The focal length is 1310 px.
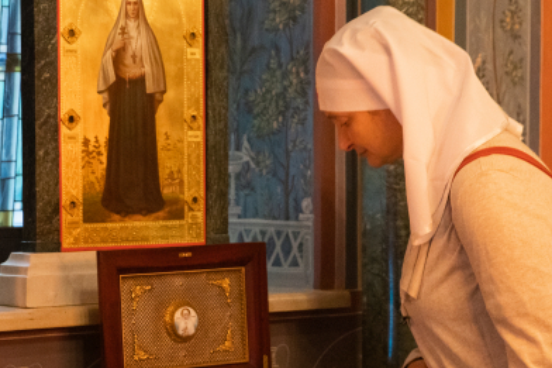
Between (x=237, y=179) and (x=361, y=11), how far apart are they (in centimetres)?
94

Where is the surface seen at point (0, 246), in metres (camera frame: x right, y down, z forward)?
(-1.01, 0.23, 4.74)

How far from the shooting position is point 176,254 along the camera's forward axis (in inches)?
159

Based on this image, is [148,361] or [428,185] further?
[148,361]

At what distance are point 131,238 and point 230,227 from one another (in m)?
0.98

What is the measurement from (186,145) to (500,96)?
1201mm

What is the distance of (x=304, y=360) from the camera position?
4663 millimetres

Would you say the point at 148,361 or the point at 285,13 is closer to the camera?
the point at 148,361

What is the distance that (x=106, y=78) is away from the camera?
432cm

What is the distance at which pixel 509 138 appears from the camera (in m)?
2.84

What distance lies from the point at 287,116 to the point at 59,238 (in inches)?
44.4

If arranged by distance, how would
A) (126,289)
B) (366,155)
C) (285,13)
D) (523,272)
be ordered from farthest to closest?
1. (285,13)
2. (126,289)
3. (366,155)
4. (523,272)

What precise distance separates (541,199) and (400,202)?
178cm

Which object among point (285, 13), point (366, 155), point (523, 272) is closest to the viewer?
point (523, 272)

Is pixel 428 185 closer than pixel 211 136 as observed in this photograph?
Yes

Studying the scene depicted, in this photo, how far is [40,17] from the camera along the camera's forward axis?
13.7ft

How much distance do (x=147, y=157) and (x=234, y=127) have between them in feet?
2.76

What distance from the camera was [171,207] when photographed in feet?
14.7

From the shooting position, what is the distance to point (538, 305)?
2601 mm

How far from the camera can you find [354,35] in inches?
119

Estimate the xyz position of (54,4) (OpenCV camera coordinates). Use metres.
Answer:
(-0.71, -0.57, 4.19)

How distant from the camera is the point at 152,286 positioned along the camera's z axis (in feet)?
13.2

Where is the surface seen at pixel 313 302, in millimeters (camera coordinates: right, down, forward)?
(131, 417, 4623)
